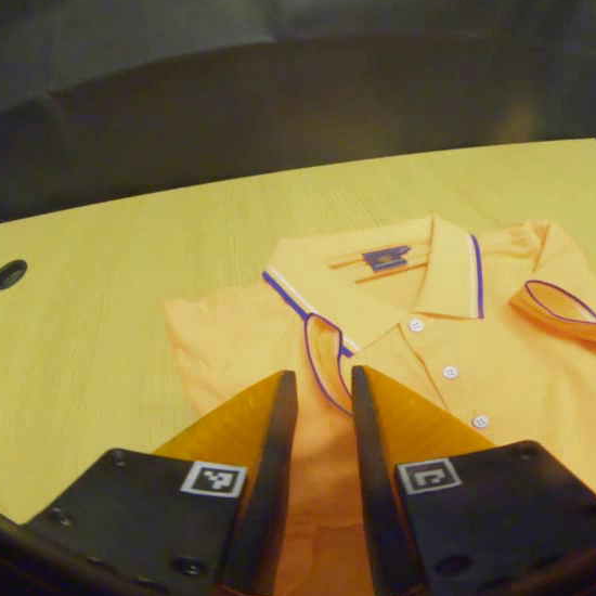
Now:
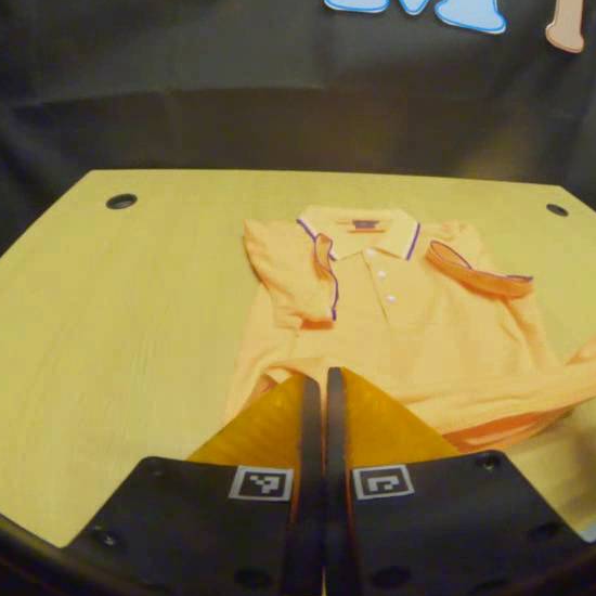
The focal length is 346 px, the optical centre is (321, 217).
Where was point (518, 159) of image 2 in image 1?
[543, 110]
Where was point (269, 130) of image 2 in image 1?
[200, 122]
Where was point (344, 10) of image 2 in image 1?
out of view
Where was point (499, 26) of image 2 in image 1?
out of view
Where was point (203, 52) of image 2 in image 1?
[87, 29]
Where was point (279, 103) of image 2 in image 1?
[206, 78]
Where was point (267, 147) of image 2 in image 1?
[203, 149]
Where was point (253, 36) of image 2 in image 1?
out of view
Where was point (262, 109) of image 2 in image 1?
[184, 92]
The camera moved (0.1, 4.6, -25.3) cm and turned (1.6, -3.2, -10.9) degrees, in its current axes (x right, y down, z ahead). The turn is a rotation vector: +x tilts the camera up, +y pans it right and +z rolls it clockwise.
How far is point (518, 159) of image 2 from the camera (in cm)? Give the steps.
Same point in image 1: (543, 110)
Lens distortion: too large to triangulate
Depth by eye ≈ 76.0 cm
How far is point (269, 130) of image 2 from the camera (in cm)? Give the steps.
Same point in image 1: (200, 122)
Lens distortion: too large to triangulate
Depth by eye ≈ 68.6 cm
